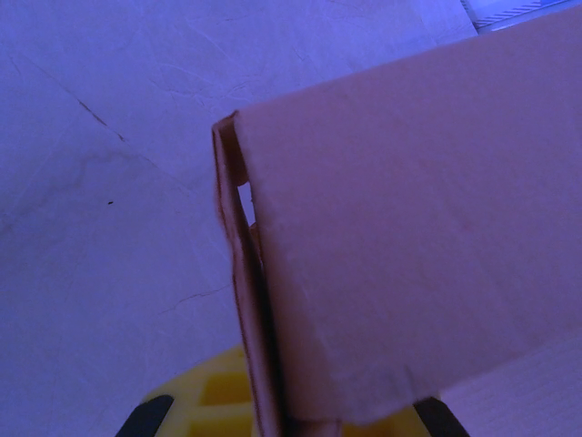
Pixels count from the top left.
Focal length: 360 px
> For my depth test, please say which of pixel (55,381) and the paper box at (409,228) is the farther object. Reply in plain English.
pixel (55,381)
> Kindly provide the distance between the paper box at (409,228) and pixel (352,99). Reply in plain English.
~2.5 centimetres
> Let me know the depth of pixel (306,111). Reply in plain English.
Maybe 6.1 centimetres.
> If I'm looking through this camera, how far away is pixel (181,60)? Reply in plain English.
Around 13.8 centimetres.
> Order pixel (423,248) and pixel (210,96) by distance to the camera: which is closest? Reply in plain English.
Going with pixel (423,248).
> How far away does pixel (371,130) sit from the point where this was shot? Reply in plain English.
That's 6.0 centimetres.
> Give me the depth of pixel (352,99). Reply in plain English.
6.2 centimetres.
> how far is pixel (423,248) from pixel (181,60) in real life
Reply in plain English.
Somewhere around 12.4 centimetres.
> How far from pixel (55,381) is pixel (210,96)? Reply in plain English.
I'd say 11.5 centimetres.
